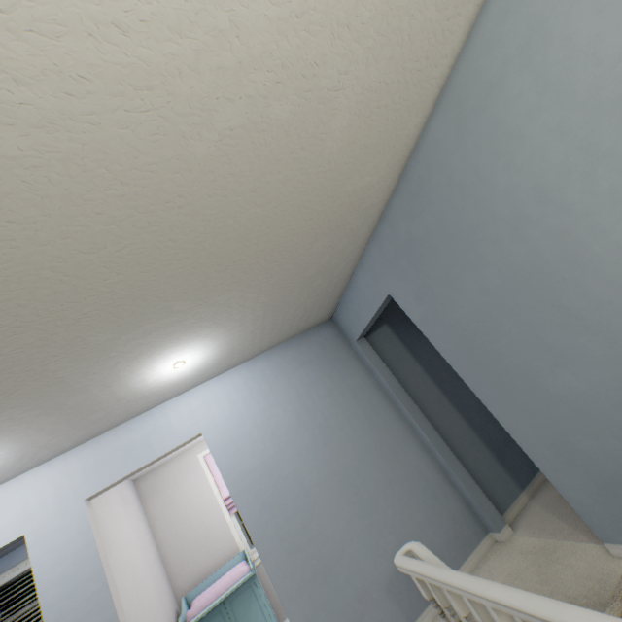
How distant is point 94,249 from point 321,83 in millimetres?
1092

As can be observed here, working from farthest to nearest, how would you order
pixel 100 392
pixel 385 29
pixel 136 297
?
pixel 100 392 → pixel 136 297 → pixel 385 29

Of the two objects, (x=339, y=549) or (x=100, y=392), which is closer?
(x=100, y=392)

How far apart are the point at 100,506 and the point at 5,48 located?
348cm

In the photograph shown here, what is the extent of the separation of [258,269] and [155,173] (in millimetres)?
903

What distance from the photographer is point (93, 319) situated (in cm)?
150

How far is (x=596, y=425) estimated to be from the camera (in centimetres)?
164

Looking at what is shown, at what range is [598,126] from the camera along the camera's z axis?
3.94ft

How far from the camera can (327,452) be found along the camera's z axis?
2.81 m

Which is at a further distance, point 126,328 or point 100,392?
point 100,392

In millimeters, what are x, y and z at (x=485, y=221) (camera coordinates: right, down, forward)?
(953, -491, 1698)

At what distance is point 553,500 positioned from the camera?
2.69 metres

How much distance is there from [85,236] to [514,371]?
2313 mm

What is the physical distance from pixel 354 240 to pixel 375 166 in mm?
648

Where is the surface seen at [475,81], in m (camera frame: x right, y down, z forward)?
(0.78, -1.09, 1.48)

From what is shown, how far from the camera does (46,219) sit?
103 centimetres

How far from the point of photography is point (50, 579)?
207cm

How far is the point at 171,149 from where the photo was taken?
3.55ft

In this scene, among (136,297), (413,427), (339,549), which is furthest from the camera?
(413,427)

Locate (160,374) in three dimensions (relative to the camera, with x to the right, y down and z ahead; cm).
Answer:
(-112, 48, 232)

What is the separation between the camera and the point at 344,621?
223cm

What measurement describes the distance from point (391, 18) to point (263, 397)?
273 cm

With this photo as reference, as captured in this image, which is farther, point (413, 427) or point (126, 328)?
point (413, 427)
